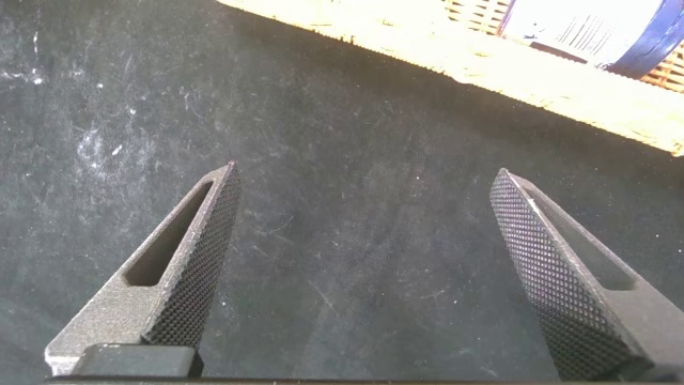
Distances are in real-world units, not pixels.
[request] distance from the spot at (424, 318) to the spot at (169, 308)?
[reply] 8 inches
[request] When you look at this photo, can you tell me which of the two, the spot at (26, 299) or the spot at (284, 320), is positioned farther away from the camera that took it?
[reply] the spot at (26, 299)
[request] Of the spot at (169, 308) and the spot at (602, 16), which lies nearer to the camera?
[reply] the spot at (169, 308)
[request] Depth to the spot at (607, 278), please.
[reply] 3 inches
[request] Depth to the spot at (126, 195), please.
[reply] 11 inches
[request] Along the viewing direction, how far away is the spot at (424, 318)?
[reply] 10 inches
